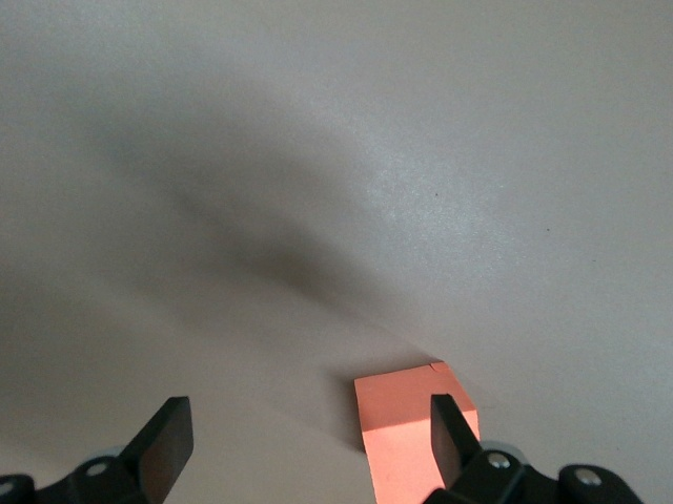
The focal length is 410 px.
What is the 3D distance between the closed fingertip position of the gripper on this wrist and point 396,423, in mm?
72

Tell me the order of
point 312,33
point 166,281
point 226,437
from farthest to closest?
point 226,437 → point 166,281 → point 312,33

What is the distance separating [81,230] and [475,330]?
25.7cm

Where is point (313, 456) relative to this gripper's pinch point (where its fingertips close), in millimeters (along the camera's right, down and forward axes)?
(-6, 81, 117)

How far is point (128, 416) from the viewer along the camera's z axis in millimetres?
272

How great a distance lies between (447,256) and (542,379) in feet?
0.359

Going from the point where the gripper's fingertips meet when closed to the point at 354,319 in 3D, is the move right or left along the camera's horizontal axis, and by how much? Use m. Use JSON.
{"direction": "right", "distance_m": 0.021}

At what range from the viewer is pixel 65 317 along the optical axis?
25.8cm

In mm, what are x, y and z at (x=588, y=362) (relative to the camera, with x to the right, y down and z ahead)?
(168, 74, 271)

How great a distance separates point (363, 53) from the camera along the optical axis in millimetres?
233

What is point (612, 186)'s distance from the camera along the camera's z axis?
25.0 cm

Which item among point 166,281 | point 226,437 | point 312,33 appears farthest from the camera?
point 226,437

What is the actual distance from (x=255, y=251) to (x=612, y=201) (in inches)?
8.85

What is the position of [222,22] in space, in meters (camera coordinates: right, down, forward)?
(-0.066, -0.131, 0.228)

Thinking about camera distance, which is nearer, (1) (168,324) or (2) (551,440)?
(1) (168,324)

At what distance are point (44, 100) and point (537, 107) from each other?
289 millimetres

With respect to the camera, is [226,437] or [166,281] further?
[226,437]

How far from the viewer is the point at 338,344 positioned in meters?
0.265

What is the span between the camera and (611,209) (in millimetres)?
252

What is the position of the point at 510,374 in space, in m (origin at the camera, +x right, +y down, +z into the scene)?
(0.115, 0.081, 0.271)

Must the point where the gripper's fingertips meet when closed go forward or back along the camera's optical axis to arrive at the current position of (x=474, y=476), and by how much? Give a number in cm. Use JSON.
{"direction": "back", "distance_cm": 6.5}

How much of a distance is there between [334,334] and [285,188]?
0.098 metres

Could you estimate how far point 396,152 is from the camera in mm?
243

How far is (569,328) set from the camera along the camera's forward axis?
0.266m

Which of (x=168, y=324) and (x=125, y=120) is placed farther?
(x=168, y=324)

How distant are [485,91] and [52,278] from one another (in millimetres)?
289

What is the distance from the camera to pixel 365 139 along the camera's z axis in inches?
9.52
